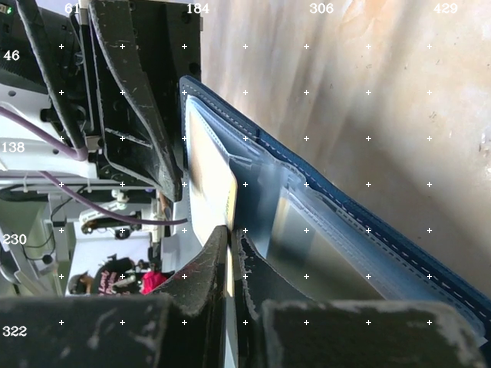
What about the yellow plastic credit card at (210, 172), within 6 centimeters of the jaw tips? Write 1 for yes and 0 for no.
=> 1
